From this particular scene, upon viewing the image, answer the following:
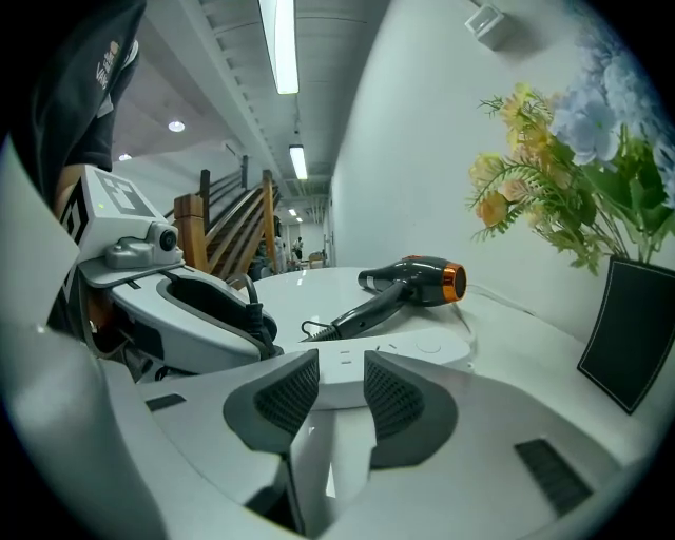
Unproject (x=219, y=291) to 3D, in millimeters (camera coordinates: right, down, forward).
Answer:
(-103, 16, 116)

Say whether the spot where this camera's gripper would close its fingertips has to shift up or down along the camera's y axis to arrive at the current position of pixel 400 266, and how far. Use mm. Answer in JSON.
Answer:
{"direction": "up", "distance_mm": 66}

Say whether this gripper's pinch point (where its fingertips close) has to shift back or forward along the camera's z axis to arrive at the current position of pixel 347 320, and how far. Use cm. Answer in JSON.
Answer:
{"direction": "forward", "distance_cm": 8.8}

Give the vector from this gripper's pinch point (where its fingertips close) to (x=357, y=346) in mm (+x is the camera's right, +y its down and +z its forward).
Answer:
(21, 12, 28)

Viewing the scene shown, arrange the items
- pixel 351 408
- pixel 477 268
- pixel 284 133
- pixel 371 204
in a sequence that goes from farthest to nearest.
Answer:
1. pixel 284 133
2. pixel 371 204
3. pixel 477 268
4. pixel 351 408

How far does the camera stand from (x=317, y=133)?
6.890 feet

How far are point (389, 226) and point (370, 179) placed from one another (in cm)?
43.4

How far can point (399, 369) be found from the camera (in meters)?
0.075

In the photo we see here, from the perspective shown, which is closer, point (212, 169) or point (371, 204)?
point (371, 204)

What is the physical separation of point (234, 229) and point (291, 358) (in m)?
1.959

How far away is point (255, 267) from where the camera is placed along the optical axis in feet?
7.635

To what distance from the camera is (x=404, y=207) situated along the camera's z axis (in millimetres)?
613

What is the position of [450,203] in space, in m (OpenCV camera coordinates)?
(0.297, -0.191, 0.362)

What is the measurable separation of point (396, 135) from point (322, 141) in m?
2.535

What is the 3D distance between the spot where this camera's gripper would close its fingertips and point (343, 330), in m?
0.083

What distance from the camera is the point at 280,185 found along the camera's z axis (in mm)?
3629

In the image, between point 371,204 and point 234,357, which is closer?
point 234,357

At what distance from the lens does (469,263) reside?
0.326m

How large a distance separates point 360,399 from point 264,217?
10.992ft

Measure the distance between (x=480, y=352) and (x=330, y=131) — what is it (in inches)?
120.80

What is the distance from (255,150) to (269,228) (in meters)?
1.430

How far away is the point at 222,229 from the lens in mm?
1442

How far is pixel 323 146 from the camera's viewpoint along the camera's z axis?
2486 mm

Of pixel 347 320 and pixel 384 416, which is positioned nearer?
pixel 384 416

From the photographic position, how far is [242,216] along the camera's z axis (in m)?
1.804

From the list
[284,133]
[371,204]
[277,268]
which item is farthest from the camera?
[277,268]

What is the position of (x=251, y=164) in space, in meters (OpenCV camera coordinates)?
(-2.291, -2.807, 3.309)
